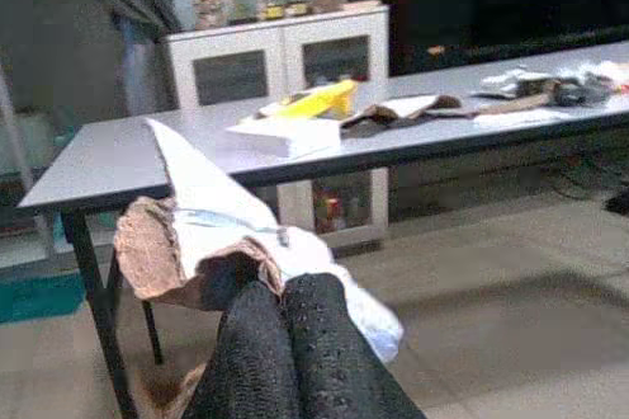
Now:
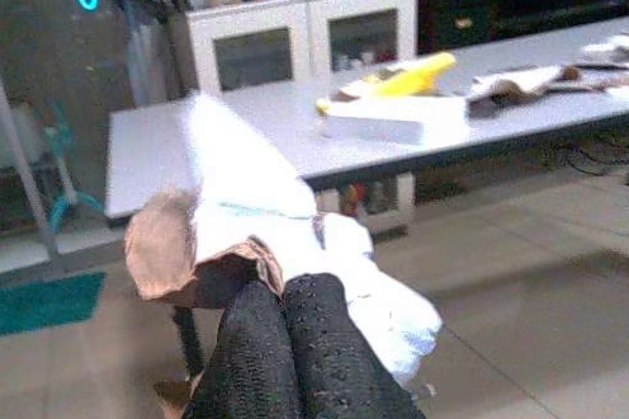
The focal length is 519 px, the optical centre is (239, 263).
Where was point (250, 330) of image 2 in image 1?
on the gripper
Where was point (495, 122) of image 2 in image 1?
[364, 141]
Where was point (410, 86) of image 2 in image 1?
[313, 109]
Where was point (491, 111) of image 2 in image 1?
[371, 131]
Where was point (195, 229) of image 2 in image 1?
moved
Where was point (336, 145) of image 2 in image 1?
[231, 157]
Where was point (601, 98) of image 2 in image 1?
[470, 123]
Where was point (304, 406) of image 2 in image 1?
on the gripper
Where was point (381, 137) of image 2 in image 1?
[268, 151]
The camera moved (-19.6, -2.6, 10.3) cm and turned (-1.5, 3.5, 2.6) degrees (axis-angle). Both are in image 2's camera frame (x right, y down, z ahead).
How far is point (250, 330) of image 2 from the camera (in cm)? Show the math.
Same point in image 1: it moves with the camera, so can't triangulate
Estimated depth ≈ 7.3 cm
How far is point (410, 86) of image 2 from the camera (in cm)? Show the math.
Same point in image 1: (313, 109)
Lens distortion: small
Corrected for the turn = (313, 109) rotated by (1.5, -3.5, -2.6) degrees = (274, 93)
Shift in x = 274 − 410 = -136 px
Pixels from centre = 274 − 239 = 35 px
Depth = (focal length × move right − pixels from centre × move ahead) ÷ shift = (519 × (-19.6) − 35 × 10.3) ÷ (-136) = (-10172.4 − 360.5) ÷ (-136) = -10532.9 ÷ (-136) = 77.4 cm
